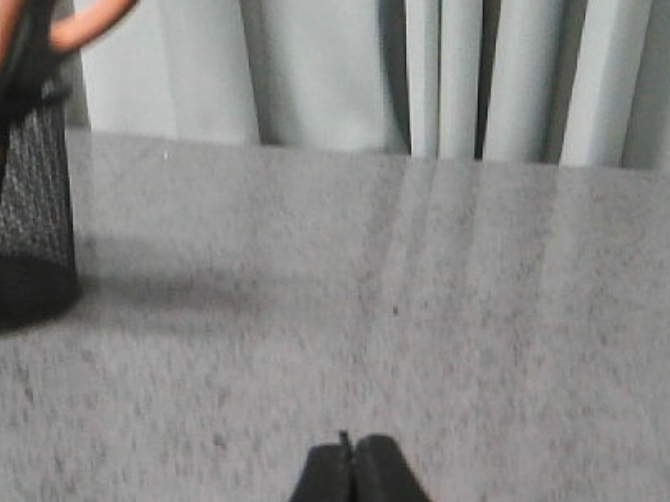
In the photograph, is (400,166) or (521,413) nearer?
(521,413)

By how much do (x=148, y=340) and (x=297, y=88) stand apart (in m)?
0.347

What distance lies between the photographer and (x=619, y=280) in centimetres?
40.5

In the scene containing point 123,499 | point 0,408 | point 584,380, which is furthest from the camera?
point 584,380

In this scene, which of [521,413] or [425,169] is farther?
[425,169]

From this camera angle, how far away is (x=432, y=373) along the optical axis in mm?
316

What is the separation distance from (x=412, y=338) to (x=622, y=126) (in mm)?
328

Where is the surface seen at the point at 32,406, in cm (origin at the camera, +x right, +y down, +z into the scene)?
(-10.5, 5.4, 28.5)

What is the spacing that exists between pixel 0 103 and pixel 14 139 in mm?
16

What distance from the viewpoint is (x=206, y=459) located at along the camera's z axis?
261 mm

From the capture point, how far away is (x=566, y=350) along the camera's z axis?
1.105 ft

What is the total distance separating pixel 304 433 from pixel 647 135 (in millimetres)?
436

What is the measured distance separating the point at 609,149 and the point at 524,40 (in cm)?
10.2

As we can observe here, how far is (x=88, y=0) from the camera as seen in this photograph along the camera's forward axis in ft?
1.960

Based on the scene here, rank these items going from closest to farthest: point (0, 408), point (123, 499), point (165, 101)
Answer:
point (123, 499) < point (0, 408) < point (165, 101)

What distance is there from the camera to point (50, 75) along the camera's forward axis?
30.4cm

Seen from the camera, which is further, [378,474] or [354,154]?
[354,154]

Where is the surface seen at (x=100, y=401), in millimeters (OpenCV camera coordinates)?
(-83, 54, 289)

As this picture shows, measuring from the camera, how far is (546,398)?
0.303m

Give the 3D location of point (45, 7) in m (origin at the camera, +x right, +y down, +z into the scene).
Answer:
(-0.096, -0.081, 0.278)

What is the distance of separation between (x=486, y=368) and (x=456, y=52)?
12.28 inches

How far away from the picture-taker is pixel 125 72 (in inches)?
24.08

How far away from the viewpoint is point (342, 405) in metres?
0.293
